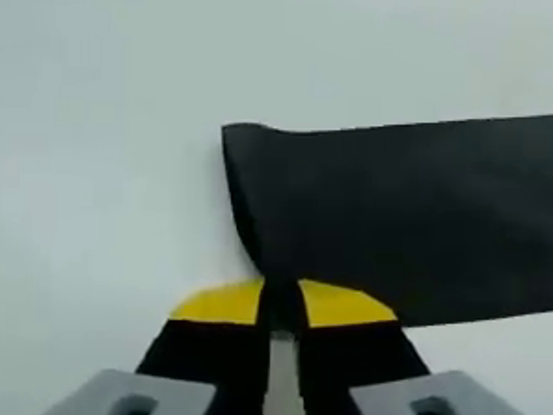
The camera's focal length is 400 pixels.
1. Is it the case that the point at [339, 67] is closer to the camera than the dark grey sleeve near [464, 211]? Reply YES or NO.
NO
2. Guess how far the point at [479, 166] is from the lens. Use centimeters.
16.6 cm
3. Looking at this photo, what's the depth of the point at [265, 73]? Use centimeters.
20.8 cm
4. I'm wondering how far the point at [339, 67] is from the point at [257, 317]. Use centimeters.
16.3 cm
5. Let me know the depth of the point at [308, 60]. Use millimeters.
216 mm
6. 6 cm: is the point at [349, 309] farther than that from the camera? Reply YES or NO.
YES
